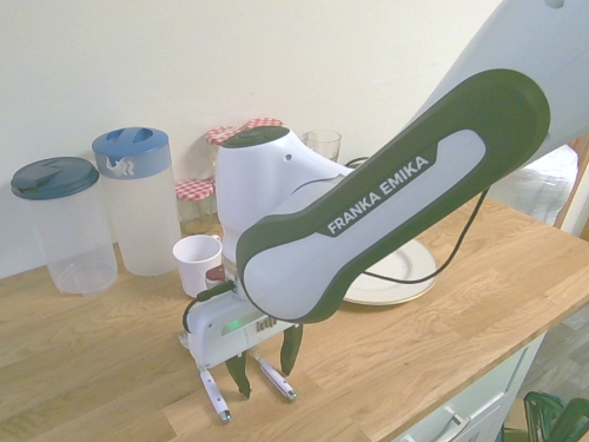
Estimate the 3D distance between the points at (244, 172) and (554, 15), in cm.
25.7
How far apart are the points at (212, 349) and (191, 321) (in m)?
0.04
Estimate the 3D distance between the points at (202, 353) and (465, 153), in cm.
35.0
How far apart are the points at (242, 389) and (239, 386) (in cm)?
0.8
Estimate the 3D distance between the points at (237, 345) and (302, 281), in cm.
22.2
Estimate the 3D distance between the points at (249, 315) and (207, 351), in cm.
6.3
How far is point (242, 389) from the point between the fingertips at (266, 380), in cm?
5.3
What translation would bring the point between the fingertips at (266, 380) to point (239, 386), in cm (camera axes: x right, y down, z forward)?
-3.5, -0.3, -4.7
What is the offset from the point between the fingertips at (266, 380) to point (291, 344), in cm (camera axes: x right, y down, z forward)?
3.4, -5.3, -2.1
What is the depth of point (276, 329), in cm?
58.1
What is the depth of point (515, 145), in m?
0.27
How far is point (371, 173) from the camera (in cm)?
30.7
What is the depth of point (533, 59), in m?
0.26
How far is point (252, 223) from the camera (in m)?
0.46
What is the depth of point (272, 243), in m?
0.36
